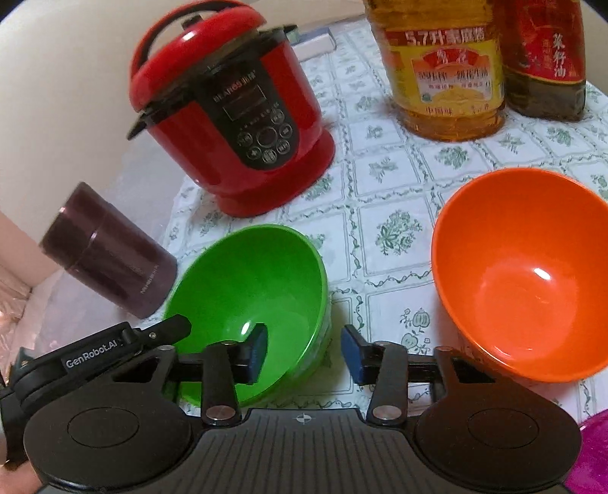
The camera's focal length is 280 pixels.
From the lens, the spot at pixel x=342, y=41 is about 774 millimetres away.
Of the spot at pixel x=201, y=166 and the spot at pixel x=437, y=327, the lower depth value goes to the spot at pixel x=437, y=327.
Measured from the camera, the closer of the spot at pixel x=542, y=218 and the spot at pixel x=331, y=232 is the spot at pixel x=542, y=218.
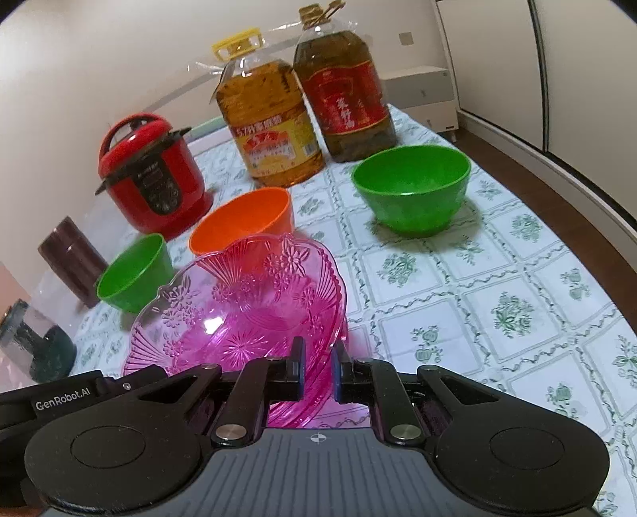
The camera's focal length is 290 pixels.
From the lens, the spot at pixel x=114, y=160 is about 481 millimetres away.
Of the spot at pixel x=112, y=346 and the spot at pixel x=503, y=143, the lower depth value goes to the spot at pixel x=112, y=346.
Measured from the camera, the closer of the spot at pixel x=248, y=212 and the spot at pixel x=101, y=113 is the spot at pixel x=248, y=212.
